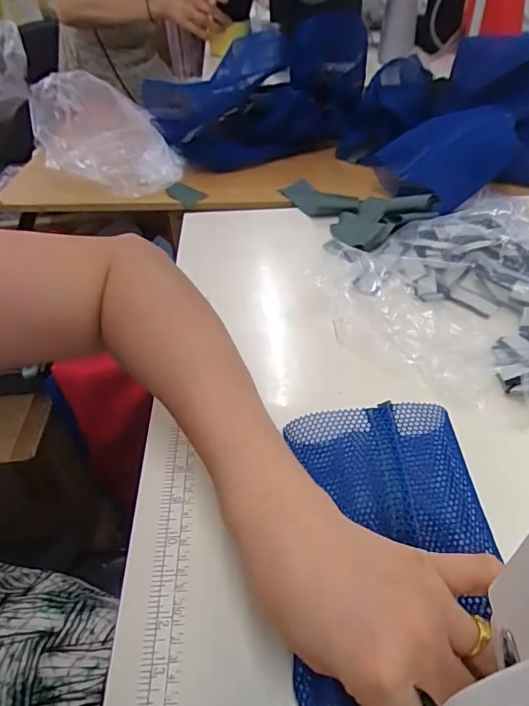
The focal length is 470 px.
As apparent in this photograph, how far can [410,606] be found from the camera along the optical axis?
0.187m

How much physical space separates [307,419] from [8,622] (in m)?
0.315

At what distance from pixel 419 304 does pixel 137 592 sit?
0.343 meters

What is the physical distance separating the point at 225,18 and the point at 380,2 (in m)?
0.367

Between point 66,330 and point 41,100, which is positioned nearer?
point 66,330

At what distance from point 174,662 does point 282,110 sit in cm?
66.0

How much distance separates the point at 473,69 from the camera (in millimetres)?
657

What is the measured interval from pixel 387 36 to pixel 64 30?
768 mm

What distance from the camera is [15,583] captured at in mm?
437

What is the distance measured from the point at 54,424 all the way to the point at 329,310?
0.452 m

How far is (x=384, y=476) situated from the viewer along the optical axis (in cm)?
28.5

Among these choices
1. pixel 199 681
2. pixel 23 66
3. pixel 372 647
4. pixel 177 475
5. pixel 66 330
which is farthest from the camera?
pixel 23 66

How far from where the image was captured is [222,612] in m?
0.274

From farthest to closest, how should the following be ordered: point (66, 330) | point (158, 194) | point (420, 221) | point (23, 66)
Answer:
point (23, 66)
point (158, 194)
point (420, 221)
point (66, 330)

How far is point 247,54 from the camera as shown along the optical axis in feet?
2.819

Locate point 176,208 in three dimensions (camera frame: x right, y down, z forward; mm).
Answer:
(-107, -174, 624)

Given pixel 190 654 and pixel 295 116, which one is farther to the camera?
pixel 295 116

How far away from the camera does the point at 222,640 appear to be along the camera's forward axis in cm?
26.3

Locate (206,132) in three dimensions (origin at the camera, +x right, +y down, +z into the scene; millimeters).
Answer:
(-80, -309, 733)

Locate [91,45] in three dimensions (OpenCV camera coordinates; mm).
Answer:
(-405, -717, 1260)

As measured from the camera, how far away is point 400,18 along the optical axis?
0.963m

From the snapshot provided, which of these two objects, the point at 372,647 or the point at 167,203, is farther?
the point at 167,203

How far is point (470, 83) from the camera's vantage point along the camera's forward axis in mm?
662
